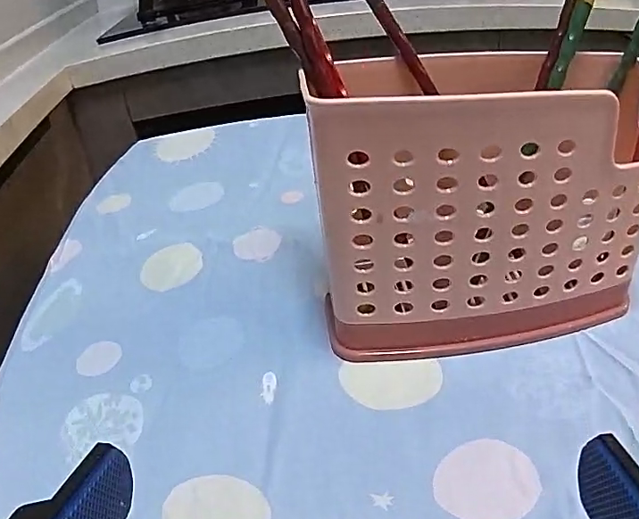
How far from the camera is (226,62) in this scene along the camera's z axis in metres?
0.779

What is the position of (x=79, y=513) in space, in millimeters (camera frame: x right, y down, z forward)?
(-45, 46, 86)

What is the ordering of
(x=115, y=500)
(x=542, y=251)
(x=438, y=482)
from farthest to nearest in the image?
1. (x=542, y=251)
2. (x=438, y=482)
3. (x=115, y=500)

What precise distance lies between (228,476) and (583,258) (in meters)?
0.210

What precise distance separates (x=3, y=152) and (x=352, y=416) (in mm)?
529

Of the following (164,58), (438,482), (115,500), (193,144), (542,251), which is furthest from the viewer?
(164,58)

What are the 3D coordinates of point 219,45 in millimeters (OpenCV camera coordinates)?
(-150, -314, 757)

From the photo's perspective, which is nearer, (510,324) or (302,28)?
(302,28)

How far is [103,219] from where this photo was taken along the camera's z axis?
447 millimetres

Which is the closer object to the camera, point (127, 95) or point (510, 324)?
point (510, 324)

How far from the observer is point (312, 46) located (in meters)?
0.244

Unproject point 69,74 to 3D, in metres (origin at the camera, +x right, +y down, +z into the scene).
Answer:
(-0.386, -0.285, 0.749)

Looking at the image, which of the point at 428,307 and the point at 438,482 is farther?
the point at 428,307

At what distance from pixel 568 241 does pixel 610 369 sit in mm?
76

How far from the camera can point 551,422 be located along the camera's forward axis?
24.3 centimetres

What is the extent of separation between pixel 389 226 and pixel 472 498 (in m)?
0.128

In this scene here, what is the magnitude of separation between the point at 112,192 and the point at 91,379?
24.1cm

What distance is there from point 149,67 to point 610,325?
28.21 inches

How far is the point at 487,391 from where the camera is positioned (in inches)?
10.39

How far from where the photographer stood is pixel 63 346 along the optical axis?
32.2 centimetres

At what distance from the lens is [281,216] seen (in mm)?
415

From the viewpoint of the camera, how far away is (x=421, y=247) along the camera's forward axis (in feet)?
0.829

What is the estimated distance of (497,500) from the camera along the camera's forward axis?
0.704ft
